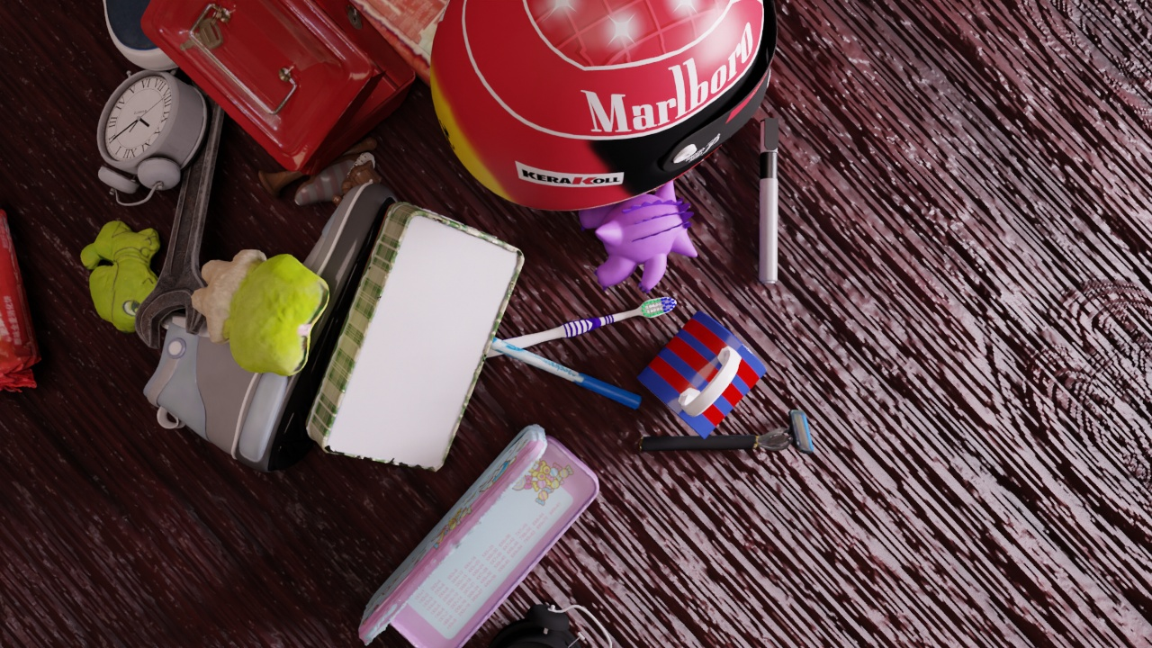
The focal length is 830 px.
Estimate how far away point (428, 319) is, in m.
0.644
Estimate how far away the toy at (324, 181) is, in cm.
71.0
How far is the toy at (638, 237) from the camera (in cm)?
69.2
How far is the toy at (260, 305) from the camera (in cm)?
62.6
